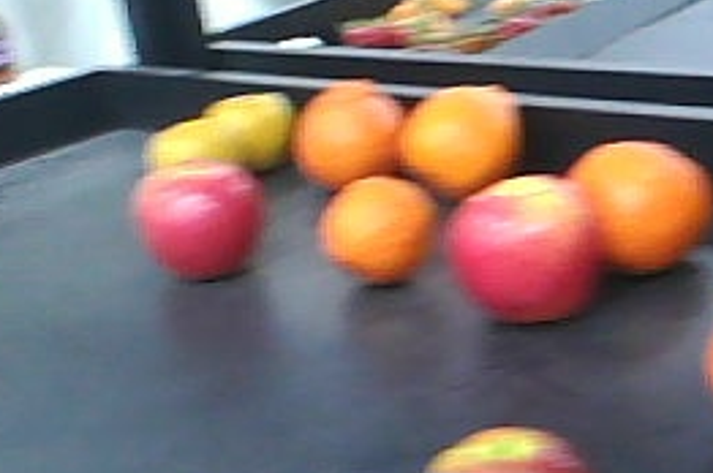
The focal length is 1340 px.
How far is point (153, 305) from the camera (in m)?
1.00
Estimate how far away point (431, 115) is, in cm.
110.2
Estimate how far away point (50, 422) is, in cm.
84.0
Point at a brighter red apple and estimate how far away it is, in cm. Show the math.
Position in the image: (523, 240)
Endpoints: (454, 269), (597, 233)
Apparent size = √((597 - 454)² + (269 - 233)²) = 147 px
Real size ≈ 9.3 cm
Distance = focal length × real size / apparent size = 1340 × 9.3 / 147 = 84.8 cm
